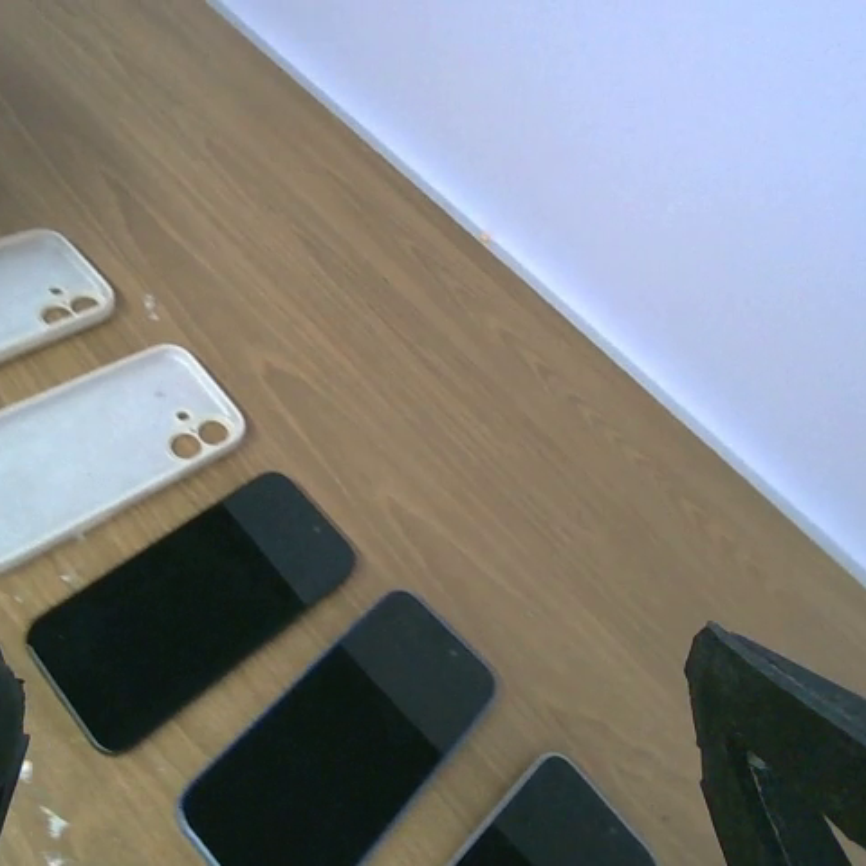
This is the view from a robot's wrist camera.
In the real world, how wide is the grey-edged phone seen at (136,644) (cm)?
6.8 cm
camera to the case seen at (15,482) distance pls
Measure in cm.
33.8 cm
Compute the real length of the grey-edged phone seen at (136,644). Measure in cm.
14.4 cm
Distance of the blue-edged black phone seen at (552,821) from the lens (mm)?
311 mm
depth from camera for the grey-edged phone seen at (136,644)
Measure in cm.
30.8 cm
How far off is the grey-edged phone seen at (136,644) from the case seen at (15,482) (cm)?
10.1 cm
